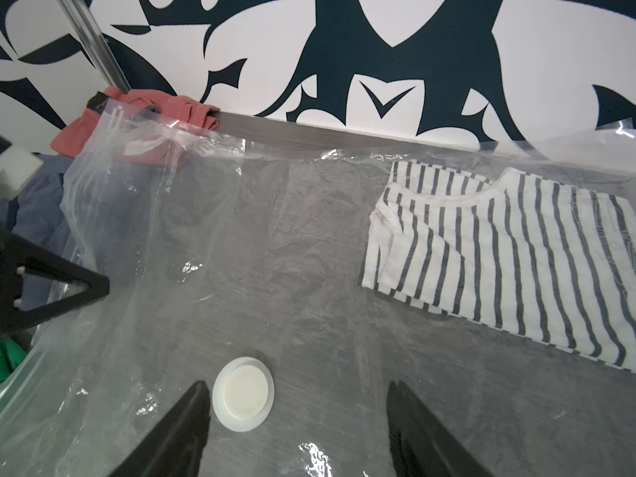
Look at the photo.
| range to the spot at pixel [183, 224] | 35.8 cm |
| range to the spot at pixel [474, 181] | 36.1 cm |
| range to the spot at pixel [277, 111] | 51.0 cm |
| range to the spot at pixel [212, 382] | 24.7 cm |
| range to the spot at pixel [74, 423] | 23.5 cm |
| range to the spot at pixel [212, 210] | 36.7 cm |
